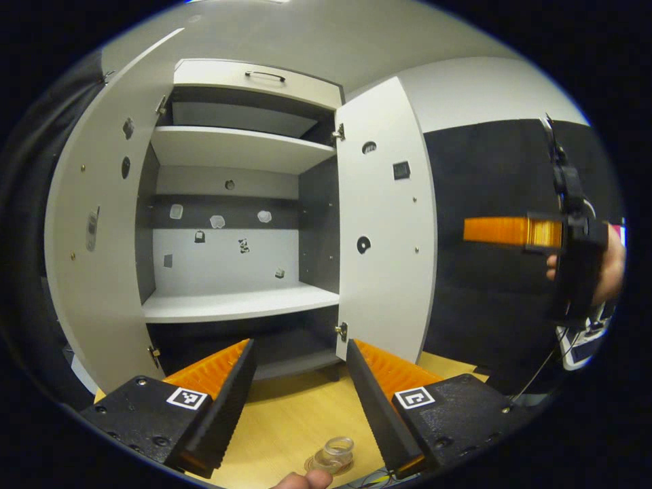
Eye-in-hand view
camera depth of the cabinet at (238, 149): 50 centimeters
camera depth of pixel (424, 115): 149 centimeters
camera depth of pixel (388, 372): 10 centimeters
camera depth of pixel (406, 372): 10 centimeters
